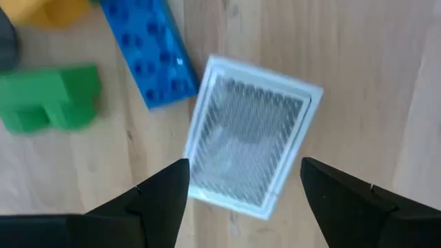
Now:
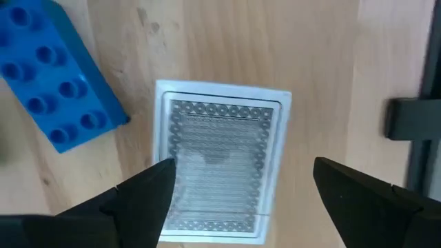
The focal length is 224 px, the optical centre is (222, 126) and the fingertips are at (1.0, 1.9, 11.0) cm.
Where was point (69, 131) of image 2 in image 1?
[160, 91]
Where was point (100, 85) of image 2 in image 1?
[185, 57]
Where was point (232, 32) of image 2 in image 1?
[304, 25]
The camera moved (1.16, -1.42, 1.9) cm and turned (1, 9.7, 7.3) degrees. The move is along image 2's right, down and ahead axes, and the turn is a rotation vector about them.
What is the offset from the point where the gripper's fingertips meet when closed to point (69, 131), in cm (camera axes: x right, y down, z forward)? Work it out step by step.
In image 1: (160, 91)
Lens distortion: small
With the camera's turn undone = (160, 91) rotated by (-1, -9.7, -7.3) degrees = (113, 104)
Parallax in x = 113 - 69 = 44 px
Pixels from centre = 113 - 222 = -109 px
Depth = (focal length · move right - pixels from centre · move ahead) / parallax = (224 · 1.16 - (-109) · 1.9) / 44 = (259.84 - (-207.1)) / 44 = 466.94 / 44 = 10.6 cm
Right of the camera = (x - centre x) · depth / focal length = (69 - 222) · 10.6 / 224 = -7.2 cm
Down from the camera = (y - centre y) · depth / focal length = (131 - 126) · 10.6 / 224 = 0.2 cm
Offset = (right, down, depth) - fingertips = (-7.2, 0.2, 10.6) - (1.0, 1.9, 11.0) = (-8.2, -1.7, -0.4) cm
Is that point where the fingertips would close? no
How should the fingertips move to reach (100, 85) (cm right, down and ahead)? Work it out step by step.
In image 1: (185, 57)
Lens distortion: small
With the camera's turn undone = (185, 57) rotated by (-1, -9.7, -7.3) degrees = (136, 66)
Parallax in x = 136 - 100 = 36 px
Pixels from centre = 136 - 222 = -86 px
Depth = (focal length · move right - pixels from centre · move ahead) / parallax = (224 · 1.16 - (-86) · 1.9) / 36 = (259.84 - (-163.4)) / 36 = 423.24 / 36 = 11.8 cm
Right of the camera = (x - centre x) · depth / focal length = (100 - 222) · 11.8 / 224 = -6.4 cm
Down from the camera = (y - centre y) · depth / focal length = (85 - 126) · 11.8 / 224 = -2.2 cm
Offset = (right, down, depth) - fingertips = (-6.4, -2.2, 11.8) - (1.0, 1.9, 11.0) = (-7.4, -4.1, 0.8) cm
Is that point where the fingertips would close? no
